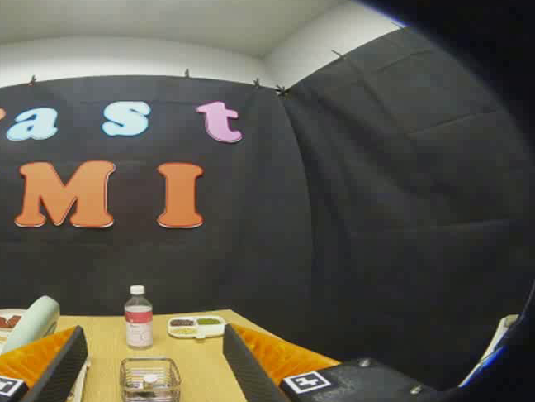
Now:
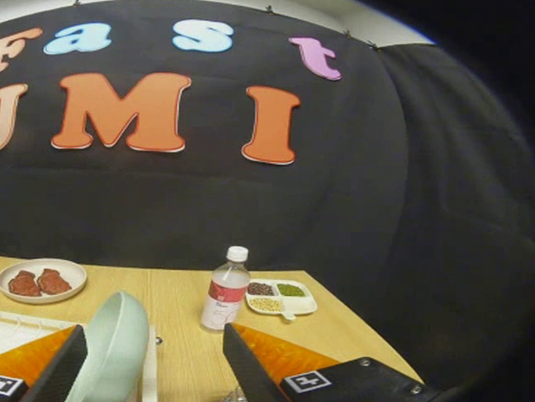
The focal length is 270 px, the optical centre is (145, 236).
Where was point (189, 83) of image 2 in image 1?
[114, 168]
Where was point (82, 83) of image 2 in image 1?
[35, 171]
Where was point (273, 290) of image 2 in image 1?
[193, 323]
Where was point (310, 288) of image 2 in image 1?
[228, 319]
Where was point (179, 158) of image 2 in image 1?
[110, 231]
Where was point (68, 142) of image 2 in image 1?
[27, 221]
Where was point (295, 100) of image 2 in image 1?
[198, 170]
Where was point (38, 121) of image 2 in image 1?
[4, 201]
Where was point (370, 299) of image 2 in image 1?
[308, 325]
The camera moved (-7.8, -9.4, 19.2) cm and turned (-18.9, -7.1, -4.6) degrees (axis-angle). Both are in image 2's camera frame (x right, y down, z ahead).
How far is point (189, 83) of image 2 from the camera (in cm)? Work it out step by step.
In image 1: (114, 168)
Lens distortion: too large to triangulate
Estimated depth ~ 55.2 cm
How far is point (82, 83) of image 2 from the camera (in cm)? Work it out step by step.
In image 1: (35, 171)
Lens distortion: too large to triangulate
Estimated depth ~ 56.6 cm
